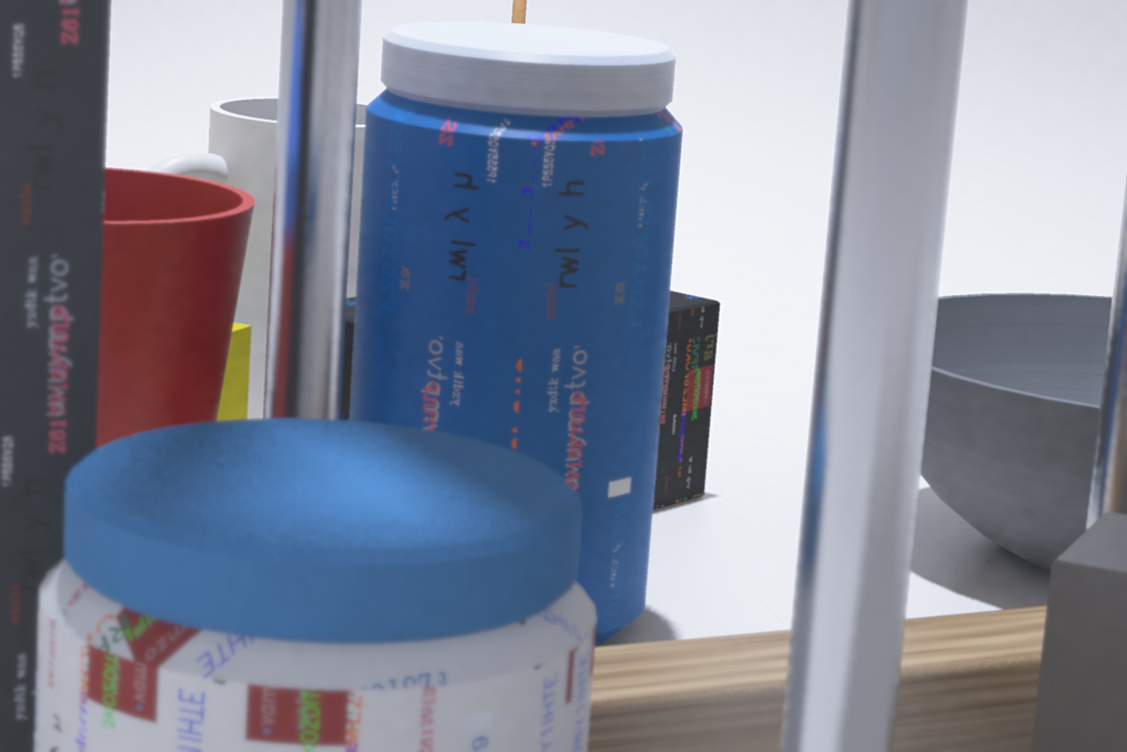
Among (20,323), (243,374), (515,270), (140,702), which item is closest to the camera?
(140,702)

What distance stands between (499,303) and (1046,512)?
186 millimetres

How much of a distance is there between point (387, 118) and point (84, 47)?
23.4 cm

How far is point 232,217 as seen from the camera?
2.273 ft

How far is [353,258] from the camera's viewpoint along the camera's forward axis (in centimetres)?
90.4

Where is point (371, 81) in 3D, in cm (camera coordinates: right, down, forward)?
(-12.8, -19.6, 184.8)

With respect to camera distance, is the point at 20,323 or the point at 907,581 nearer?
the point at 907,581

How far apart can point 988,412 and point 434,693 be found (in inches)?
14.89

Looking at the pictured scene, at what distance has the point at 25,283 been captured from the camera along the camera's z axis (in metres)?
0.46

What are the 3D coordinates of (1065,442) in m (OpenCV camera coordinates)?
(0.136, 0.018, 0.751)

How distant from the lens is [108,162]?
4.704 ft

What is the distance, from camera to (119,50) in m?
1.92

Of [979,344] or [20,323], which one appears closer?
[20,323]

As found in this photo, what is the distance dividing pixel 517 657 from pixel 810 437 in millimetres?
56

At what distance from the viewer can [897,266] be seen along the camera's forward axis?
400 mm

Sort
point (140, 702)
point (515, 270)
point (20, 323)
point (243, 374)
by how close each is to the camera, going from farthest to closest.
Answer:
point (243, 374), point (515, 270), point (20, 323), point (140, 702)

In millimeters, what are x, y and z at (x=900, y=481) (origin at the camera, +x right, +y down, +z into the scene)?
(50, 15, 408)

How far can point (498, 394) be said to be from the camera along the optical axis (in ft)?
2.23

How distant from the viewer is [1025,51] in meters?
2.38

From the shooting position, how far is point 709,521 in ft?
2.75

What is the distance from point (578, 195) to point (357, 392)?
3.23 inches

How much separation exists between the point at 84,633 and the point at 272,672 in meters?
0.03

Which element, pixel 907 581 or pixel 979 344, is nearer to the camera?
pixel 907 581
